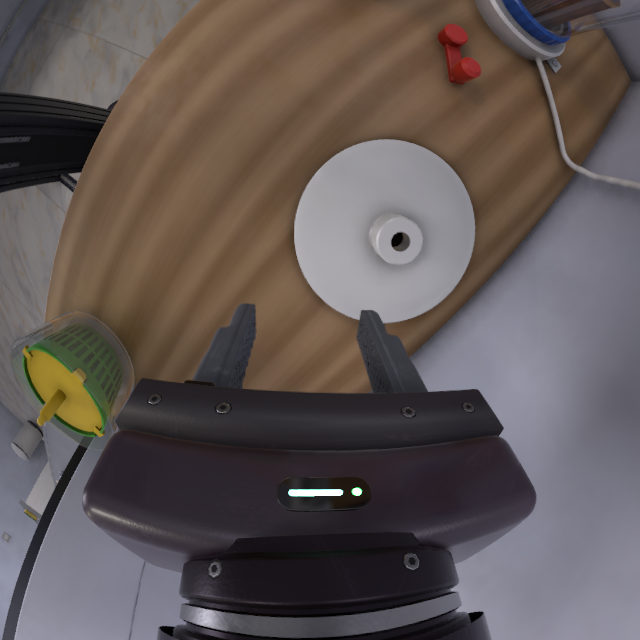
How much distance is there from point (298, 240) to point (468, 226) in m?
0.172

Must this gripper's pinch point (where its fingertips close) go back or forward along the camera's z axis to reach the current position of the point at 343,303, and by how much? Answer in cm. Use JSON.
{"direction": "forward", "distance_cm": 11.4}

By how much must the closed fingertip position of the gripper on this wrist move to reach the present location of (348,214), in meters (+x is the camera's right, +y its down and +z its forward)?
(0.033, -0.096, 0.073)

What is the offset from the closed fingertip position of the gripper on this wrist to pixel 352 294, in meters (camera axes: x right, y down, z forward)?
(0.040, -0.026, 0.110)

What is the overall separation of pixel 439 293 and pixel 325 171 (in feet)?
0.558

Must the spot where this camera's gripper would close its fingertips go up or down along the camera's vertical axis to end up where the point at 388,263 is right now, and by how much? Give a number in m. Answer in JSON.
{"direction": "up", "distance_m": 0.056}

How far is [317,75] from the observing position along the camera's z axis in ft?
0.592

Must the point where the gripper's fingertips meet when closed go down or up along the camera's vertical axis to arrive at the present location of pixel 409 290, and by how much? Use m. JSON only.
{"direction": "up", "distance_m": 0.031}

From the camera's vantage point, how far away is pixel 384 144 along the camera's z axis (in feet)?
0.677

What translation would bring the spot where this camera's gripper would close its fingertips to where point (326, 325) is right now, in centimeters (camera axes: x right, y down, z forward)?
(1.4, 0.5, 13.7)

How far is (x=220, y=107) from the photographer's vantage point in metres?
0.189

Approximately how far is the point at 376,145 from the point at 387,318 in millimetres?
174

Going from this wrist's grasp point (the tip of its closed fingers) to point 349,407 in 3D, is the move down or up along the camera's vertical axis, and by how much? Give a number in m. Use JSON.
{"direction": "down", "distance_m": 0.023}

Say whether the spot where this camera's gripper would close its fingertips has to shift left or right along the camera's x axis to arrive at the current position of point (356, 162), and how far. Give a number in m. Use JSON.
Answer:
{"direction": "right", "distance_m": 0.039}

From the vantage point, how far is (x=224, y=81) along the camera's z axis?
0.578 feet

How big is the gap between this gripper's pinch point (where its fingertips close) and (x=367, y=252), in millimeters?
123

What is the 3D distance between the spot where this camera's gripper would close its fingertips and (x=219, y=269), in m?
0.147

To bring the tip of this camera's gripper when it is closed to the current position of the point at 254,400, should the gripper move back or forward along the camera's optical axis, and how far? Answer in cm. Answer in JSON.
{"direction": "back", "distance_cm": 9.2}

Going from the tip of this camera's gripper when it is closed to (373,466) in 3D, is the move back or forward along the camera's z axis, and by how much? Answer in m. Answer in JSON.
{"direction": "back", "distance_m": 0.109}

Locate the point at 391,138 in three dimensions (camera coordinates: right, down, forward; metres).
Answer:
(0.066, -0.167, 0.212)
